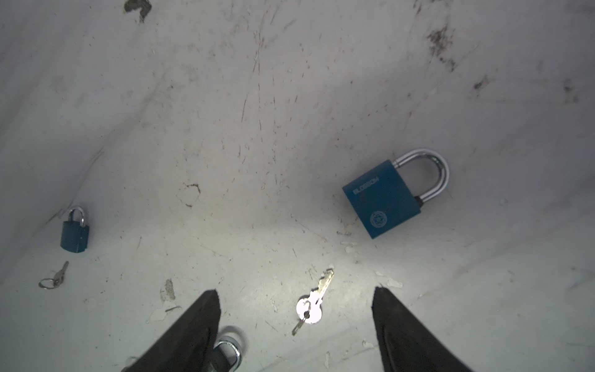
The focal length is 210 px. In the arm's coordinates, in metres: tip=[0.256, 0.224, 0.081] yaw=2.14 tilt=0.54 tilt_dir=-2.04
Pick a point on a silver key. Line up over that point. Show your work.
Silver key: pixel (313, 303)
Going straight down, the gripper lands at: (317, 250)
Error right in the picture ≈ -0.003 m
Error up in the picture ≈ -0.038 m
Picture right, in the arm's axes = (cos(yaw), sin(yaw)) = (cos(2.14), sin(2.14)) = (-0.539, 0.842)
Picture up, in the arm's axes = (-sin(yaw), cos(yaw)) = (-0.842, -0.539)
Move = error right × picture right + error up × picture up = -0.003 × (-0.539, 0.842) + (-0.038) × (-0.842, -0.539) = (0.034, 0.018) m
Goal = tip + move = (0.256, 0.224) + (0.034, 0.018) = (0.290, 0.242) m
Length of the move = √(0.034² + 0.018²) = 0.038 m
Lined up before the move (within 0.02 m)? 0.038 ≥ 0.02, so no
